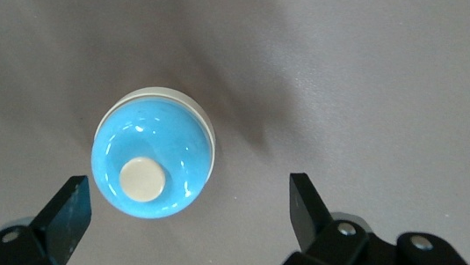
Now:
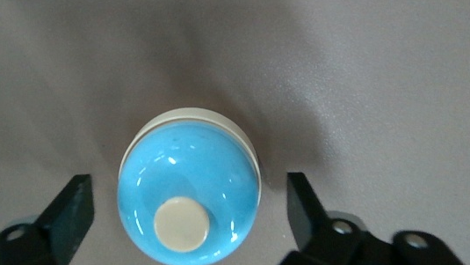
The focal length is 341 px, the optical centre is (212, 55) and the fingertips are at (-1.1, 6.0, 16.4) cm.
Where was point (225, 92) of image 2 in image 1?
[203, 71]
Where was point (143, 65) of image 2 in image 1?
[131, 45]
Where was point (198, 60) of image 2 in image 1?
[180, 42]
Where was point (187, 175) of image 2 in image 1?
[150, 141]
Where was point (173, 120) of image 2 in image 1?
[143, 96]
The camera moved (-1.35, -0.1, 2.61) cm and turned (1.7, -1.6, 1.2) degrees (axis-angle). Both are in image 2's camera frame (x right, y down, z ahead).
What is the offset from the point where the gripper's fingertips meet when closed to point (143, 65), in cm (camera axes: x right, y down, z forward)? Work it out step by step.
Match in image 1: (131, 45)
Lens distortion: small
With the camera's turn undone = (131, 45) rotated by (-1.7, 1.6, -1.2) degrees = (141, 57)
Disparity in y = 57 − 65 = -8 px, too small to triangulate
Depth ≈ 15.5 cm
Right of the camera = (x − centre x) × depth ÷ focal length = (143 − 212) × 15.5 ÷ 341 = -3.1 cm
Down from the camera = (y − centre y) × depth ÷ focal length = (65 − 55) × 15.5 ÷ 341 = 0.5 cm
Offset = (right, down, depth) − fingertips = (-3.1, 0.5, 15.5) − (-1.1, 6.0, 16.4) = (-2.0, -5.5, -0.9) cm
Between the fingers? no
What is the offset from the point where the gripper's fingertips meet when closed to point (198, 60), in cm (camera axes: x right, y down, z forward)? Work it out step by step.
Match in image 1: (180, 42)
Lens distortion: small
With the camera's turn undone = (180, 42) rotated by (-1.7, 1.6, -1.2) degrees = (189, 53)
Disparity in x = 189 − 198 = -9 px, too small to triangulate
Depth ≈ 15.4 cm
Right of the camera = (x − centre x) × depth ÷ focal length = (198 − 212) × 15.4 ÷ 341 = -0.6 cm
Down from the camera = (y − centre y) × depth ÷ focal length = (60 − 55) × 15.4 ÷ 341 = 0.2 cm
Offset = (right, down, depth) − fingertips = (-0.6, 0.2, 15.4) − (-1.1, 6.0, 16.4) = (0.5, -5.8, -1.0) cm
Between the fingers? no
